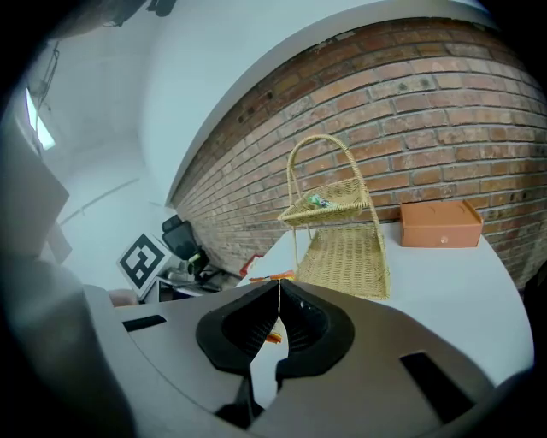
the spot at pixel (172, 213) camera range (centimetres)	202.4
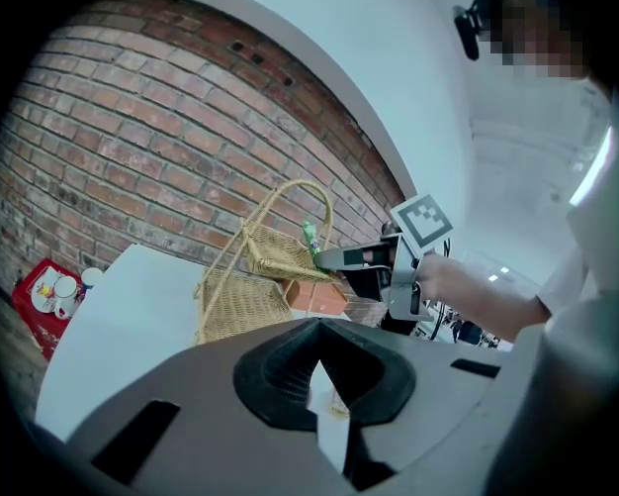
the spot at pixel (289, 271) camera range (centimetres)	18.7
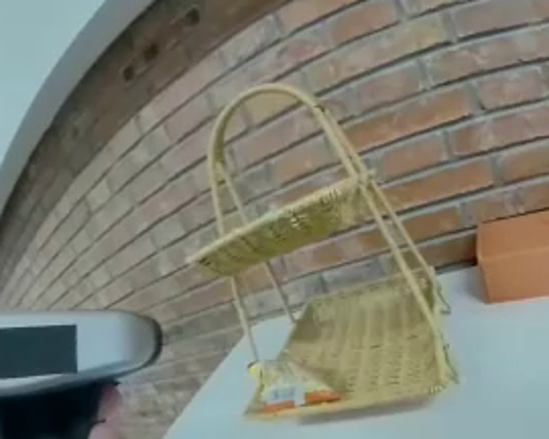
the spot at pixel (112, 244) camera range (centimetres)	86.7
